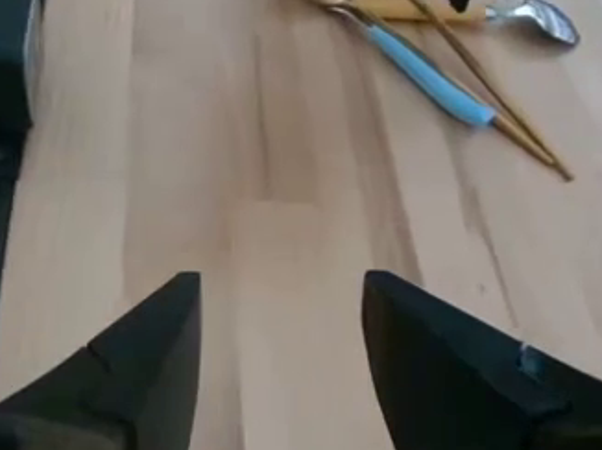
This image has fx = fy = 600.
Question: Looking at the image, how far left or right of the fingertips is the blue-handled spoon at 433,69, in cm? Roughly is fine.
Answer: right: 11 cm

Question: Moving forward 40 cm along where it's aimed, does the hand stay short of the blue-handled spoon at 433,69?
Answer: no

